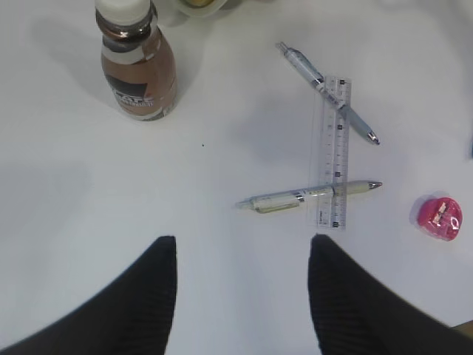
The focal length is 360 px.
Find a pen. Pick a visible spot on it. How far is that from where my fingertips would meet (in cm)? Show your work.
Where the fingertips would meet: at (244, 261), depth ≈ 12.0 cm
Pen: at (296, 58), depth ≈ 38.9 cm
Ahead = object depth − fingertip depth = 38.9 − 12.0 = 26.9 cm
Right of the fingertips ≈ 6.1 cm
Down from the fingertips ≈ -14.6 cm
Straight-line distance = √(ahead² + right² + down²) = √(26.9² + 6.1² + (-14.6)²) = 31.2 cm
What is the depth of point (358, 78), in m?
0.401
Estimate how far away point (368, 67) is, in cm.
40.5
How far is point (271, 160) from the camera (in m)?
0.368
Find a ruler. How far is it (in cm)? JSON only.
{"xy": [335, 129], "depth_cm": 38.1}
